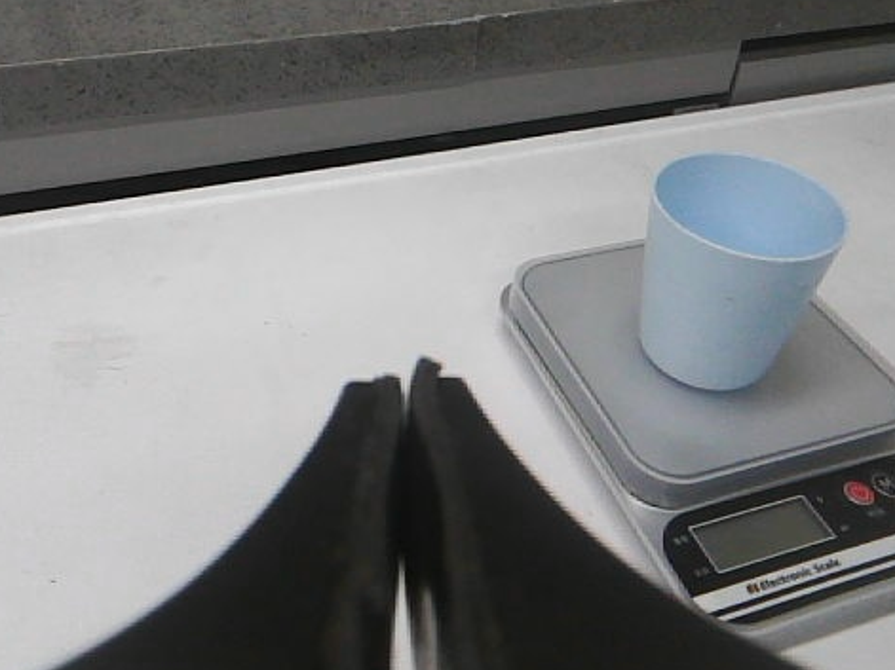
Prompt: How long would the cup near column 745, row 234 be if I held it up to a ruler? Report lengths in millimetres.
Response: 103 millimetres.

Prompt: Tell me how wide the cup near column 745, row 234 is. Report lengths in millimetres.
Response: 67 millimetres.

